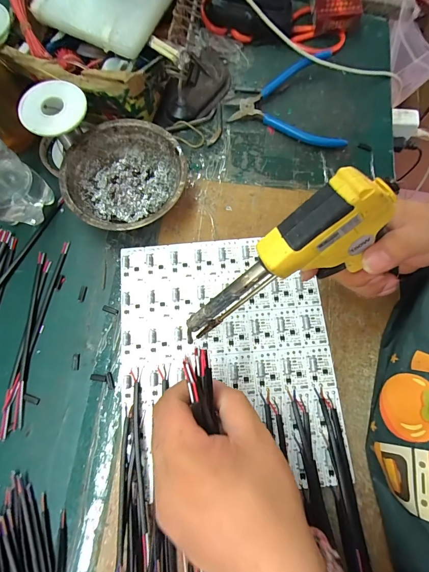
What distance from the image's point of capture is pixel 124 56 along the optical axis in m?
0.317

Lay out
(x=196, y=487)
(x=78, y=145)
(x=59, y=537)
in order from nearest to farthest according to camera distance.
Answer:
(x=196, y=487) → (x=59, y=537) → (x=78, y=145)

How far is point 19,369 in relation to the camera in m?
0.284

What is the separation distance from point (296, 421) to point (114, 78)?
385mm

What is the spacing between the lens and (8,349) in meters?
0.290

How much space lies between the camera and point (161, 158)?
1.102 ft

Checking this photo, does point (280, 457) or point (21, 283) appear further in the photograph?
point (21, 283)

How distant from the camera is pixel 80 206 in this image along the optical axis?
30.0 centimetres

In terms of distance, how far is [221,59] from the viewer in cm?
38.5

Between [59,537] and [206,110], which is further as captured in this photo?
[206,110]

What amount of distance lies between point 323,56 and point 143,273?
34.4cm

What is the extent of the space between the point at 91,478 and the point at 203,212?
28.2cm

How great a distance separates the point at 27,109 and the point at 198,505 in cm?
36.2

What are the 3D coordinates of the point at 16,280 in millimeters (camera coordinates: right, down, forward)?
(-212, -6, 311)

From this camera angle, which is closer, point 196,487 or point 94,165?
point 196,487

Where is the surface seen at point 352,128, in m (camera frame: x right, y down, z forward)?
(0.169, -0.193, 0.357)

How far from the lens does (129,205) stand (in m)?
0.314

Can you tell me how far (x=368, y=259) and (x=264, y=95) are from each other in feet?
0.871

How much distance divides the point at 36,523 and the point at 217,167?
390 mm

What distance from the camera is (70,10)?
0.310m

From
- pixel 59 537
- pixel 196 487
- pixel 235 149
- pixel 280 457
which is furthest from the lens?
pixel 235 149

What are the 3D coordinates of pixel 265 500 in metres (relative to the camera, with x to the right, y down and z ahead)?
(0.027, 0.114, 0.155)

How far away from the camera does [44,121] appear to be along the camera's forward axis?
286 millimetres
